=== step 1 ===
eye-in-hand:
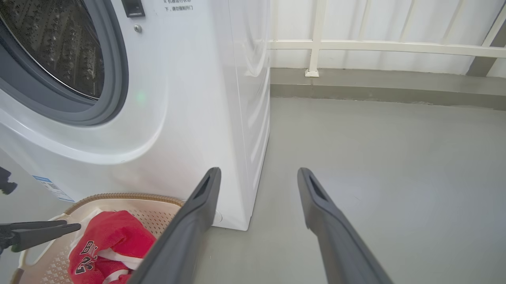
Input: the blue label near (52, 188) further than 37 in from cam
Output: no
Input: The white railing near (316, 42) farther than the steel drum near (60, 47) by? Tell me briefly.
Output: Just about 19.2 in.
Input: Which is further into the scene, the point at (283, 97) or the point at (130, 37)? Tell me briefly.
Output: Probably the point at (283, 97).
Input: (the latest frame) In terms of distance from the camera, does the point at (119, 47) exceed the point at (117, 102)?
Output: no
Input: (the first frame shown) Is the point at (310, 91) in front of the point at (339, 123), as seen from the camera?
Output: no
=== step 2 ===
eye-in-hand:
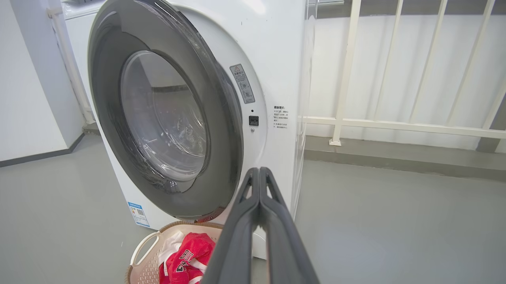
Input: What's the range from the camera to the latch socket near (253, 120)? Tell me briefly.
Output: Roughly 17.4 in from the viewpoint.
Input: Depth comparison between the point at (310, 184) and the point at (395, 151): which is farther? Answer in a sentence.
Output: The farther one is the point at (395, 151).
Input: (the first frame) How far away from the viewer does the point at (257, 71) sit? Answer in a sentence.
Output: It's about 17.0 in away.
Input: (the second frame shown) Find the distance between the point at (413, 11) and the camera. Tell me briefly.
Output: 38.5 in from the camera.
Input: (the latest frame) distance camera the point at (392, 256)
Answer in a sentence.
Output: Its depth is about 25.2 in.
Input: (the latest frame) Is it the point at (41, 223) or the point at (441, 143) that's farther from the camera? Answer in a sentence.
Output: The point at (441, 143) is further.
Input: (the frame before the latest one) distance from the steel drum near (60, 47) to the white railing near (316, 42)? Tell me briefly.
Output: Around 40.6 in, point to point.
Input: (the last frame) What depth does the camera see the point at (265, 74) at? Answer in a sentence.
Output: I'd estimate 14.8 in.
